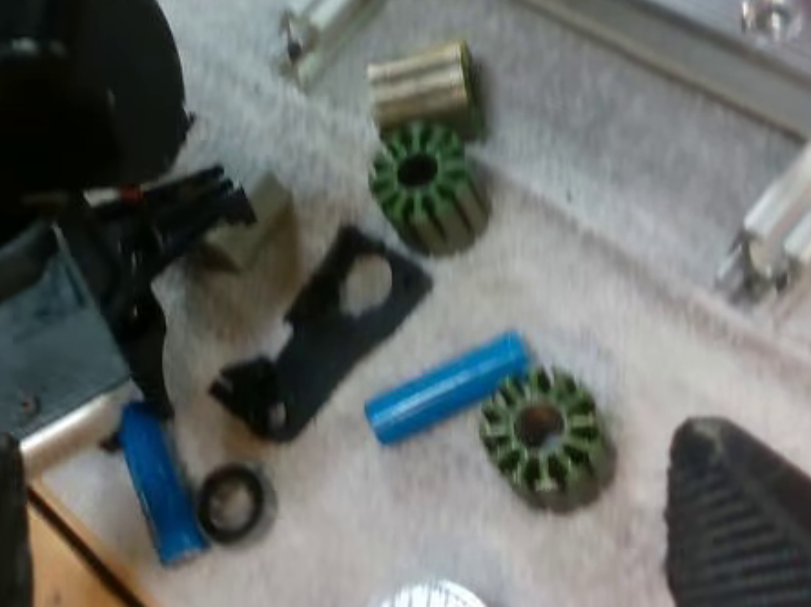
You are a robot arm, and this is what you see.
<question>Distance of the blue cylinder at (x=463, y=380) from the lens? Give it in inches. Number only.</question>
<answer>15.7</answer>
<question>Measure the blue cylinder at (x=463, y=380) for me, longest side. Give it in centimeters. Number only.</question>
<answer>6.3</answer>
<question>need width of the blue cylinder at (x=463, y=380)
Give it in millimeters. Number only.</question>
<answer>17</answer>
